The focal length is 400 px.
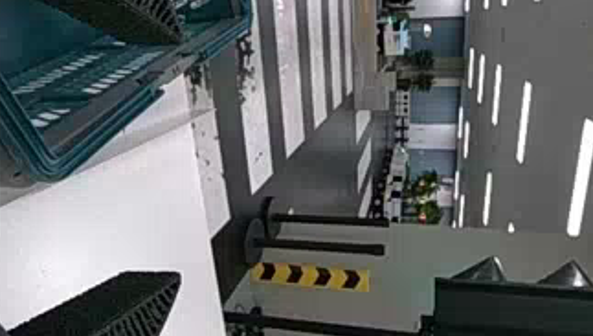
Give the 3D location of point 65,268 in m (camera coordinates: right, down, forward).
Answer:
(-0.228, 0.100, 0.416)

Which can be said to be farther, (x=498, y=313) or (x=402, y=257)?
(x=402, y=257)

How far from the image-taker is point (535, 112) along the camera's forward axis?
17.510ft

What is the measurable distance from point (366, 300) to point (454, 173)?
12.386 m

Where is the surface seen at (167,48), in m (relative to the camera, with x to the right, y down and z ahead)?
(-0.113, -0.106, 0.359)

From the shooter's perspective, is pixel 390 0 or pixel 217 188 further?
pixel 390 0

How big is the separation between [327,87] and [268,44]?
72.90 inches

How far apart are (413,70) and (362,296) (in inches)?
479.95

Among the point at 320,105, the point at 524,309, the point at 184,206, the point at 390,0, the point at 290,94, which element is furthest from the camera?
the point at 390,0

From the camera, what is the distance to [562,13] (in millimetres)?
4310

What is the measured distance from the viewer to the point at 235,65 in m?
2.423

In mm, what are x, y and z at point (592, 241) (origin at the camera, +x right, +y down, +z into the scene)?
(2093, 524, 2644)

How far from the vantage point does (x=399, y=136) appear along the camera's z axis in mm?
14128

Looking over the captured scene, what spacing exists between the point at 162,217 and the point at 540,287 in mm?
1611

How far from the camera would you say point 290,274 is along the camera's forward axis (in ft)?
8.734

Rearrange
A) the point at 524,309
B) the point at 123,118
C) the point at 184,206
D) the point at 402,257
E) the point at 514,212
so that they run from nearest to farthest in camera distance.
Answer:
1. the point at 123,118
2. the point at 184,206
3. the point at 524,309
4. the point at 402,257
5. the point at 514,212

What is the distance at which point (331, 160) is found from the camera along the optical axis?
5042 mm

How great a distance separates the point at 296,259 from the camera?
2799 millimetres

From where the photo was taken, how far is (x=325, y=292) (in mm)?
2627

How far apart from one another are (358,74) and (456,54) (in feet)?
26.225

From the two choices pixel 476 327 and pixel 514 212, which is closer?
pixel 476 327

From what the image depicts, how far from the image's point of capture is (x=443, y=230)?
297.7 cm

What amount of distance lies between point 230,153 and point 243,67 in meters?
0.561
